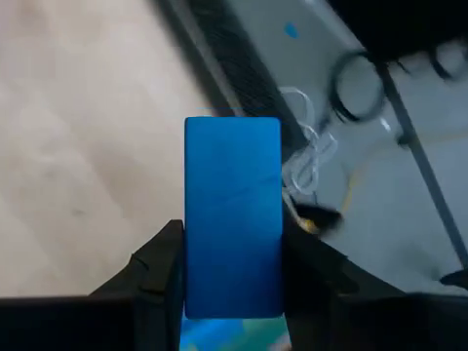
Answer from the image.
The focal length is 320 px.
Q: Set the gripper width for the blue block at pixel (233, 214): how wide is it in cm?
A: The blue block at pixel (233, 214): about 2.8 cm.
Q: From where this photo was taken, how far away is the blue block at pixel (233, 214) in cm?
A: About 8.8 cm from the camera.
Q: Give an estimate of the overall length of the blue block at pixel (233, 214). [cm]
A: That's around 5.7 cm.
